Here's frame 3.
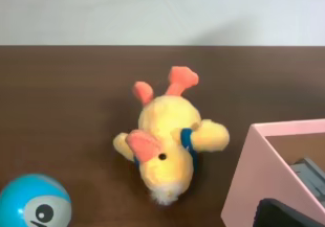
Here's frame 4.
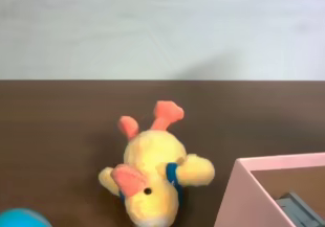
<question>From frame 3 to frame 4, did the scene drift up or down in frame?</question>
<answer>down</answer>
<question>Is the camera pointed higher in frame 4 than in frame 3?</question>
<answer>yes</answer>
